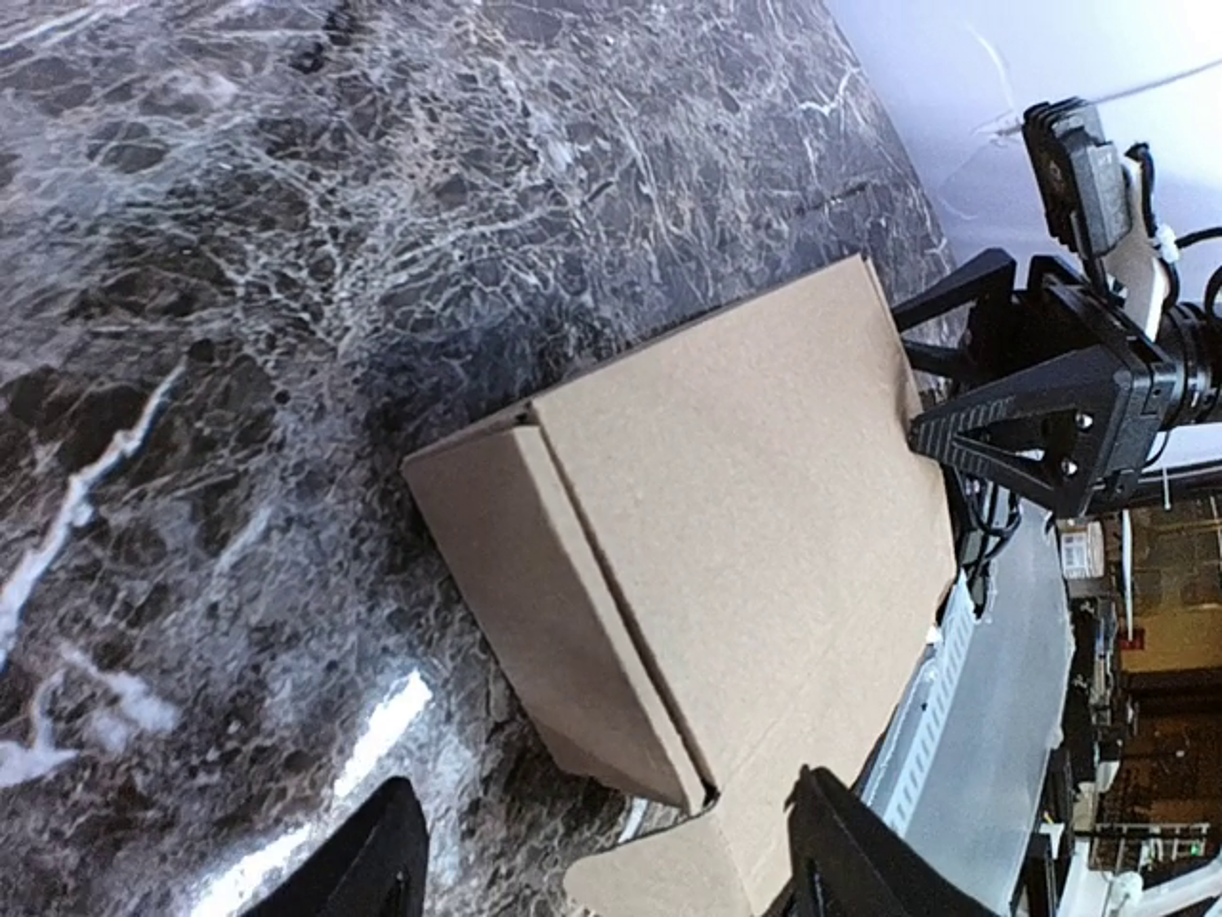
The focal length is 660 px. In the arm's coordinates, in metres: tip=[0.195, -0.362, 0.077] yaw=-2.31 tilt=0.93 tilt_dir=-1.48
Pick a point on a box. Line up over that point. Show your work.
Box: pixel (694, 543)
Spot straight below the gripper: (420, 740)
Offset right in the image: about 0.033 m
Offset up in the image: about 0.045 m
Image right, in the arm's axes = (cos(yaw), sin(yaw)) = (cos(-2.31), sin(-2.31)) = (-0.674, -0.739)
Image up, in the arm's axes = (-sin(yaw), cos(yaw)) = (0.739, -0.674)
Move = offset right * image right + offset up * image up = 0.033 * (-0.674, -0.739) + 0.045 * (0.739, -0.674) = (0.011, -0.055) m
New position = tip + move = (0.195, -0.362) + (0.011, -0.055) = (0.206, -0.417) m
Distance to move = sqrt(0.011^2 + (-0.055)^2) = 0.056 m
Already lined up (within 0.02 m)? 0.056 >= 0.02, so no
